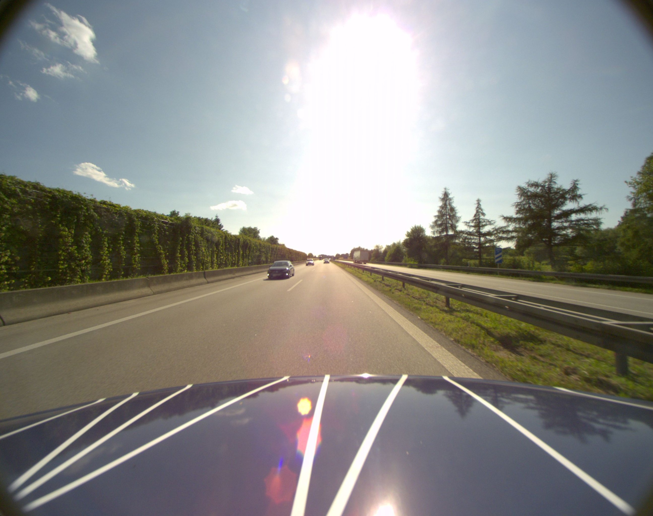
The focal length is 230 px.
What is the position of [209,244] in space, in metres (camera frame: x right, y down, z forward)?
(-9.96, -1.39, 19.31)

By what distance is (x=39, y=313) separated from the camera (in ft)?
22.0

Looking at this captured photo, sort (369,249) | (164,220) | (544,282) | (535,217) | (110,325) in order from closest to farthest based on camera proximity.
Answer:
1. (110,325)
2. (164,220)
3. (544,282)
4. (535,217)
5. (369,249)

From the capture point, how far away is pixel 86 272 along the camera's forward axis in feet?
31.7

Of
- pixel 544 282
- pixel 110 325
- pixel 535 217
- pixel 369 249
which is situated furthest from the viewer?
pixel 369 249

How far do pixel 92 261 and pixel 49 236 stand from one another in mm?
2066

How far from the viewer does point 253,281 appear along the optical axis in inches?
703

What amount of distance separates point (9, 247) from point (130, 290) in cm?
348

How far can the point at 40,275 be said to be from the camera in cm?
815

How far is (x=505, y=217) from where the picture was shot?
20.1 m

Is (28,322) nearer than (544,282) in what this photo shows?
Yes

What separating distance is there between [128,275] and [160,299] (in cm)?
326

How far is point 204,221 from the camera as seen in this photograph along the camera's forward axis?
231 ft

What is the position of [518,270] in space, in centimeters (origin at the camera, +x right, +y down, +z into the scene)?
(1561, 81, 1873)

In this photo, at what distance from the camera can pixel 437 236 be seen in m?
36.9

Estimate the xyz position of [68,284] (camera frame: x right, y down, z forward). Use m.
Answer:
(-10.21, 0.94, 9.01)

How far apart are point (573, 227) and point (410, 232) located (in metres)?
27.6

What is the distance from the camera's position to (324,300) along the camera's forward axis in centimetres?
913

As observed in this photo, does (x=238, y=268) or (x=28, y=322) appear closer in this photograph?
(x=28, y=322)

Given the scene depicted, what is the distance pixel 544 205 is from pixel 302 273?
22996 millimetres

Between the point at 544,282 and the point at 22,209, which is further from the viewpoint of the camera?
the point at 544,282

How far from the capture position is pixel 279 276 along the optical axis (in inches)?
711

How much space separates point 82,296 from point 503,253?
28743 mm
